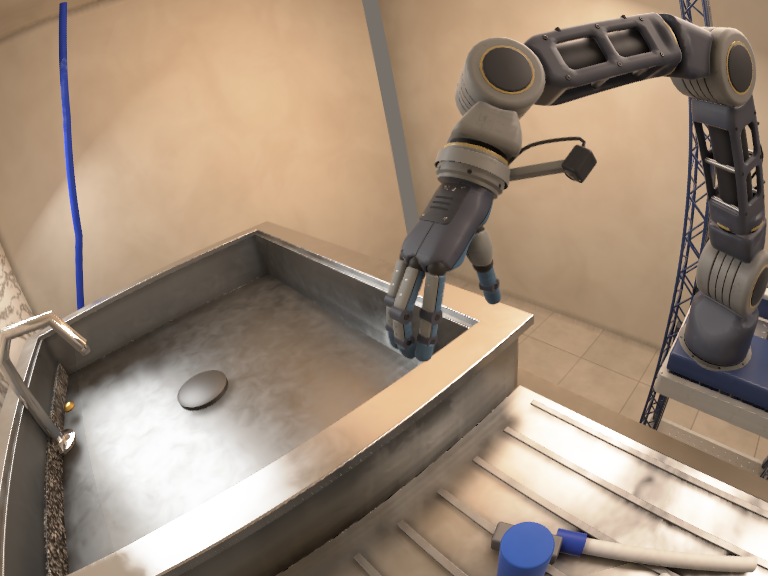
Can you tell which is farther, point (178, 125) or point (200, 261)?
point (178, 125)

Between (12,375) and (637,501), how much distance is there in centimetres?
126.4

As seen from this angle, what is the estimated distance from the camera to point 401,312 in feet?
0.989

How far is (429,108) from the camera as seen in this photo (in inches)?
93.11

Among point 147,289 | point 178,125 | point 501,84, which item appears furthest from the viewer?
point 178,125

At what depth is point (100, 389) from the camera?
0.991 meters

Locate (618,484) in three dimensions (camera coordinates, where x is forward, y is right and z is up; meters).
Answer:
(0.461, 0.344, -0.289)

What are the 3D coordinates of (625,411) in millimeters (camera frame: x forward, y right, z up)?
(1510, 1098, -561)

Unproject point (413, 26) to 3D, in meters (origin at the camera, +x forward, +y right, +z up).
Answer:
(2.112, 0.185, 1.643)

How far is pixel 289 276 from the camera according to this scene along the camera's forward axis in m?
1.318

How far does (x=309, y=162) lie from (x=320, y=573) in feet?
6.951

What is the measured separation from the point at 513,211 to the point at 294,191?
1287 millimetres

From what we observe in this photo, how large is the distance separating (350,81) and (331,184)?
0.663 metres

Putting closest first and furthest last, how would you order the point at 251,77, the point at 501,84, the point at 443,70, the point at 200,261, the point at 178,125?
the point at 501,84 → the point at 200,261 → the point at 178,125 → the point at 251,77 → the point at 443,70

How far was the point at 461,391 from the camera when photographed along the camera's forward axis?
0.599 meters

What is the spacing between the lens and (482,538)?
451mm

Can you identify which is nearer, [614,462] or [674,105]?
[614,462]

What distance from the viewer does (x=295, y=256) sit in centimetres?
118.9

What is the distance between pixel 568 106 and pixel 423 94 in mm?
1017

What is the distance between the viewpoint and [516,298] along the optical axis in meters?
2.516

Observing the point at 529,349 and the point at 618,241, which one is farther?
the point at 529,349

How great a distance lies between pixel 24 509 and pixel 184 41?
2020mm

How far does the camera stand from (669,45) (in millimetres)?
274
